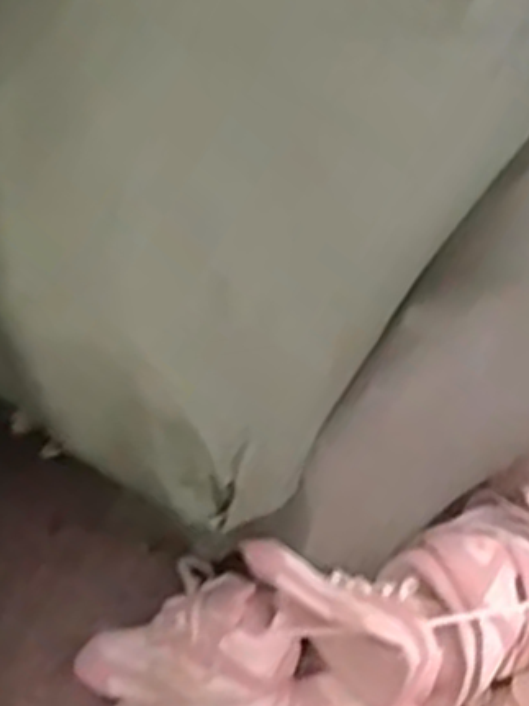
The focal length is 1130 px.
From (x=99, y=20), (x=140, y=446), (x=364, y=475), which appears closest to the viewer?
(x=140, y=446)

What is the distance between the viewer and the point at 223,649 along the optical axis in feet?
3.64

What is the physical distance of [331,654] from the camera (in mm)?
1187

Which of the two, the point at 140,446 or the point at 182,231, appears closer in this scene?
the point at 140,446

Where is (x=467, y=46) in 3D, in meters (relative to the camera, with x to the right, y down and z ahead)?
(0.197, -0.294, 1.109)

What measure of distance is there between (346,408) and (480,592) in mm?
246

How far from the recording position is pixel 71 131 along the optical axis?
103.7cm

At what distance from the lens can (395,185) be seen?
112.0cm

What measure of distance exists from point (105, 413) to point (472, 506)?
0.55 meters

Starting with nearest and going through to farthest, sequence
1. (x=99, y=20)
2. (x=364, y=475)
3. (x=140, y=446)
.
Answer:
(x=140, y=446)
(x=99, y=20)
(x=364, y=475)

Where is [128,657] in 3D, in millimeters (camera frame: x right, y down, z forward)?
(-145, 325, 1188)

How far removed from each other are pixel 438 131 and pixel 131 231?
31.9 centimetres

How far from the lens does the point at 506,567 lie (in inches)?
47.11

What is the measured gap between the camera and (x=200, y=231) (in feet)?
3.52

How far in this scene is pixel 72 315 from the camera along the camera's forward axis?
3.380 ft

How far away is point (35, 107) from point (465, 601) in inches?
25.48

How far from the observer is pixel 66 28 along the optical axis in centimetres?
106.0

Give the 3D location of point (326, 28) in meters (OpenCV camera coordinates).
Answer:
(0.060, -0.304, 1.095)

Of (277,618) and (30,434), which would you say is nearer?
(277,618)

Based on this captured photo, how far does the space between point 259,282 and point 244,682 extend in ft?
1.31

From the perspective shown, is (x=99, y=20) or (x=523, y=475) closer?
(x=99, y=20)

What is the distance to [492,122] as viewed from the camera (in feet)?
3.75

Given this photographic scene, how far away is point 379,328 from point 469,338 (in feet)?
0.36
